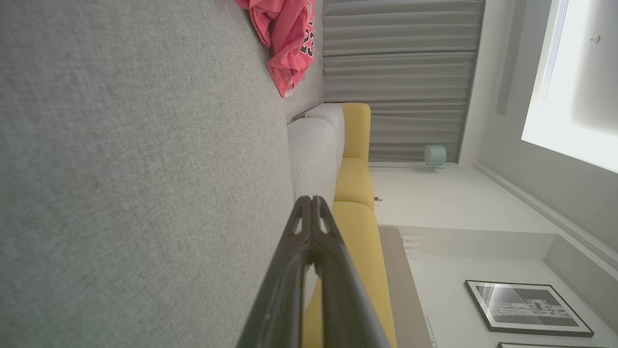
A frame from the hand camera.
- true distance the spot at 277,91 to the spot at 396,55: 11.6 ft
- the spot at 347,235 depth: 4.5 ft
- estimated depth of the spot at 466,244: 6.4 ft
- proximity winner the spot at 238,253 vs the spot at 396,55: the spot at 238,253
